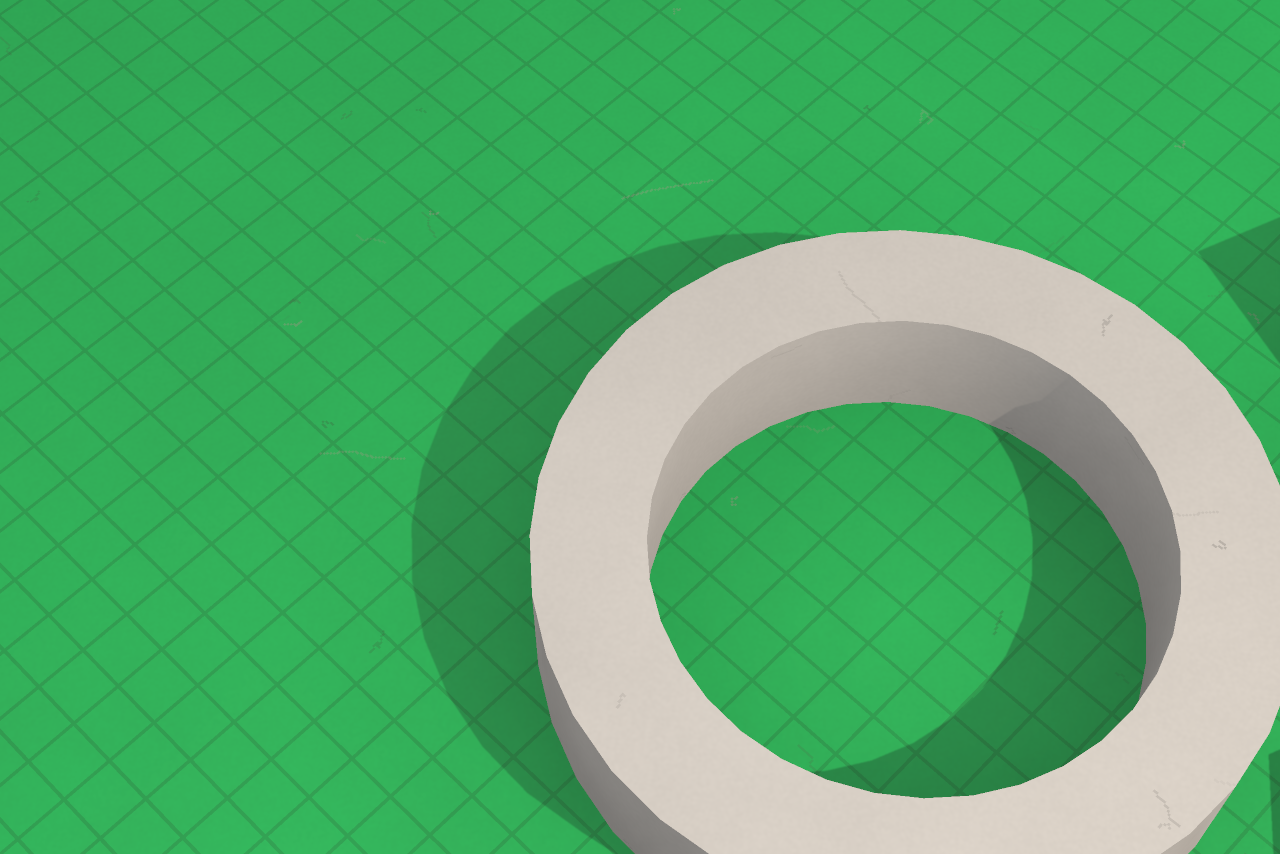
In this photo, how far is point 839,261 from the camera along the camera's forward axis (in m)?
0.334

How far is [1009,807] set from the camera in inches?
11.43

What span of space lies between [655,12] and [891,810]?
16.4 centimetres

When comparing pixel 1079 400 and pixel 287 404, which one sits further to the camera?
pixel 287 404

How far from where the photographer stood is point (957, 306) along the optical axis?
0.330 meters

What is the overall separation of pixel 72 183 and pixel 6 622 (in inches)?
3.24

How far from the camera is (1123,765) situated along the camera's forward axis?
0.962 ft

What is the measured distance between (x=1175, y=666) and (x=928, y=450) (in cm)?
6.0

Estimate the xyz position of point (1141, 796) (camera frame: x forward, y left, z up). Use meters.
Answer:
(0.291, -0.067, -0.049)

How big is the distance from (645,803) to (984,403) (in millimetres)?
93

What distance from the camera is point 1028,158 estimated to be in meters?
0.374

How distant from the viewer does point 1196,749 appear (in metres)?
0.294

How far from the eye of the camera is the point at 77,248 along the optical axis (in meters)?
0.364

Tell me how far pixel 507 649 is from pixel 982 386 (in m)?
0.084

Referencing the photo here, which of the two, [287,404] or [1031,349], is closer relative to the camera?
[1031,349]

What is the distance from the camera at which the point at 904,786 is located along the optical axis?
31.7cm

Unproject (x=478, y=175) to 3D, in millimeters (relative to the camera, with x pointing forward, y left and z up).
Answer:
(372, 28, 43)

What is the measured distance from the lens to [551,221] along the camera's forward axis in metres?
0.367

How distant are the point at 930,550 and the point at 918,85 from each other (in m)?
0.092

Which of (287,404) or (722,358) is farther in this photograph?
(287,404)

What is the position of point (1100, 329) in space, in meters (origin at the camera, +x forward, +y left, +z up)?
(0.328, -0.070, 0.015)
